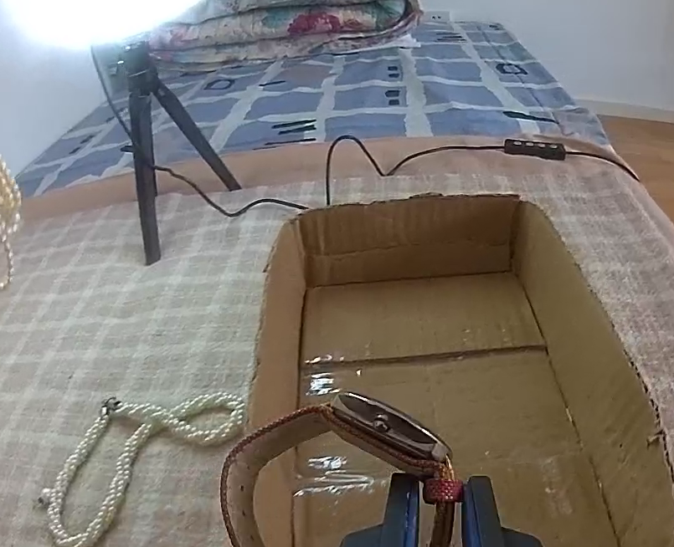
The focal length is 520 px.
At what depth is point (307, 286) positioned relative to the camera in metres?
0.377

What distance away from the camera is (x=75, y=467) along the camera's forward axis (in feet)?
0.917

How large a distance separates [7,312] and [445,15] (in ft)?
4.859

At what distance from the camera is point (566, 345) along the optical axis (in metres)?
0.275

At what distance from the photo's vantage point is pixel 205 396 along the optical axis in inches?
12.19

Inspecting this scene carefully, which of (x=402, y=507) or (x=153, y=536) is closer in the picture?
(x=402, y=507)

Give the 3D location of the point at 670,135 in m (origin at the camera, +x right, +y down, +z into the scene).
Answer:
(1.078, -0.510, 1.428)

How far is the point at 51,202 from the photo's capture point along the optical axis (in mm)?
621

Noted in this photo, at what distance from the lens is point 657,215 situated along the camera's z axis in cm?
44.3

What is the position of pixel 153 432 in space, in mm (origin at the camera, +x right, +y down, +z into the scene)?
(-117, 94, 297)

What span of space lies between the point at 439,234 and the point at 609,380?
165mm

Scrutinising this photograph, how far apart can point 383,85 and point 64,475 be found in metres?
0.790

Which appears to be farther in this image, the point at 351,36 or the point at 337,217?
the point at 351,36

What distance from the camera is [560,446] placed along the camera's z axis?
24.6cm

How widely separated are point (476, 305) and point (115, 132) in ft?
2.654

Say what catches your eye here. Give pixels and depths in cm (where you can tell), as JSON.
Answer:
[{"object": "white pearl necklace", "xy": [126, 466]}, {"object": "open cardboard box", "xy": [603, 307]}, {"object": "tripod", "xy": [142, 143], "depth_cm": 45.1}]

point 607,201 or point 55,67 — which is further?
point 55,67

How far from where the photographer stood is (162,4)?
1.247 ft
